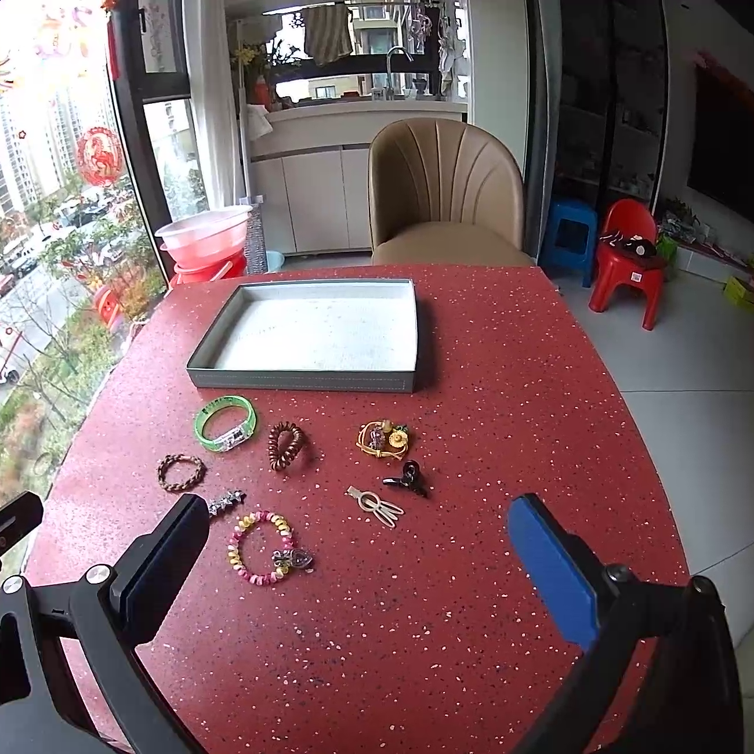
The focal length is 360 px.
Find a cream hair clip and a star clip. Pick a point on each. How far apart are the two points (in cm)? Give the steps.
Cream hair clip: at (374, 505), depth ~ 32.0 cm
Star clip: at (225, 502), depth ~ 32.4 cm
Gap in the image plane ~ 14.6 cm
Depth gap = 32.4 - 32.0 = 0.4 cm
Total distance = sqrt(gap in the image plane**2 + depth gap**2) = sqrt(14.6**2 + 0.4**2) = 14.6 cm
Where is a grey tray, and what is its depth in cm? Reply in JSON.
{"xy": [304, 380], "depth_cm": 41.8}
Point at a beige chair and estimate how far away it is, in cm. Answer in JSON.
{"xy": [446, 192], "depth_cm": 107.3}
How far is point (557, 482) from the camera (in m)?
0.32
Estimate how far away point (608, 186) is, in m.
1.44
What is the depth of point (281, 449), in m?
0.37
